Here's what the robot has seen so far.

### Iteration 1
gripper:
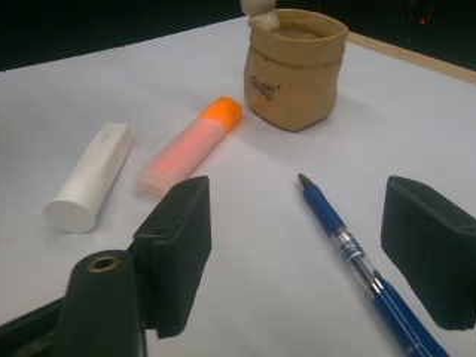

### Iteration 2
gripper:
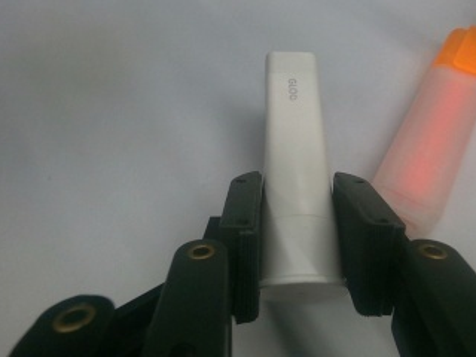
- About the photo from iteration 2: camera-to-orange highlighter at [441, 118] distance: 5 inches

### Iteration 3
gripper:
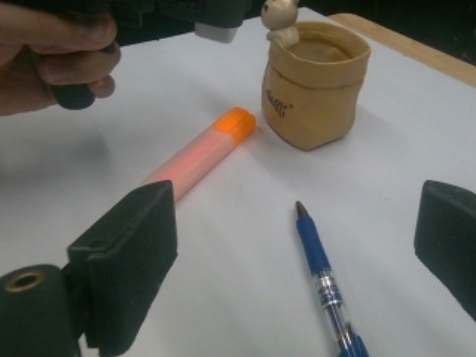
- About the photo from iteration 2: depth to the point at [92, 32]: 7 inches

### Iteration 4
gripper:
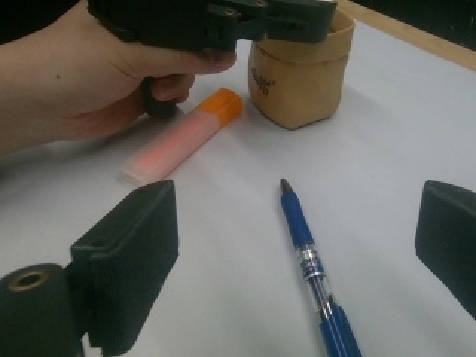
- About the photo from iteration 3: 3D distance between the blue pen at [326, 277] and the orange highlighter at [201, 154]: 5 inches
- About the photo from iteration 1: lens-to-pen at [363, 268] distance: 7 inches
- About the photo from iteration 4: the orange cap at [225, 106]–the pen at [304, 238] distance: 5 inches
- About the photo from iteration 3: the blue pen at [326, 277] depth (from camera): 7 inches
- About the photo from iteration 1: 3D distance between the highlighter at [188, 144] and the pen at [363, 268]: 6 inches
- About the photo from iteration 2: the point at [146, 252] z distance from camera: 5 inches
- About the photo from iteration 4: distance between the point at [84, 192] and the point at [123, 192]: 1 inch
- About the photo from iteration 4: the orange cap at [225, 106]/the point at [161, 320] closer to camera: the point at [161, 320]
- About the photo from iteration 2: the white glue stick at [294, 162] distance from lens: 3 inches
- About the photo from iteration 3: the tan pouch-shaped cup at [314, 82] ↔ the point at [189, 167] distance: 4 inches
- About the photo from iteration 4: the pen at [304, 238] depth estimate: 7 inches
